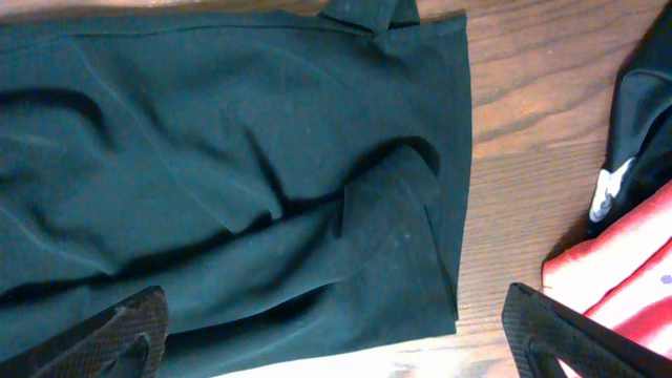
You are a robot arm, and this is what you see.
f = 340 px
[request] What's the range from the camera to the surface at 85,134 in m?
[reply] 0.213m.
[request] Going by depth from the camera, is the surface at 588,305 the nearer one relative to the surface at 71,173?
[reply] No.
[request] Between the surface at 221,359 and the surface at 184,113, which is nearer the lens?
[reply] The surface at 184,113.
